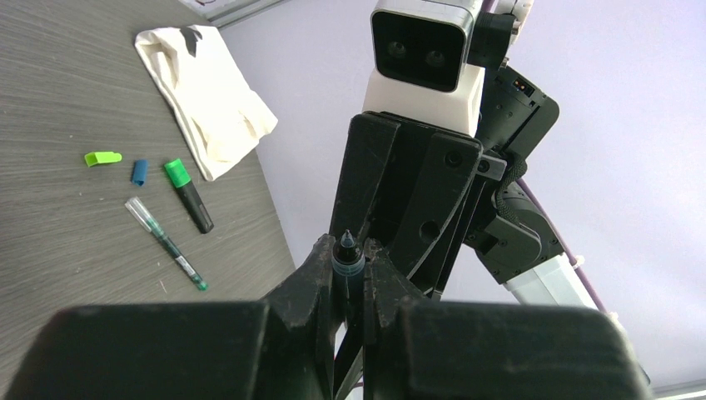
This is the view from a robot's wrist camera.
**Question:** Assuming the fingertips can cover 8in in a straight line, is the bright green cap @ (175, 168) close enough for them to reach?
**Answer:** No

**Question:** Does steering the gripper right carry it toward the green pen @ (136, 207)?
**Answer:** No

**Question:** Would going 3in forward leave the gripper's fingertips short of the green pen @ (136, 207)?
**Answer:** Yes

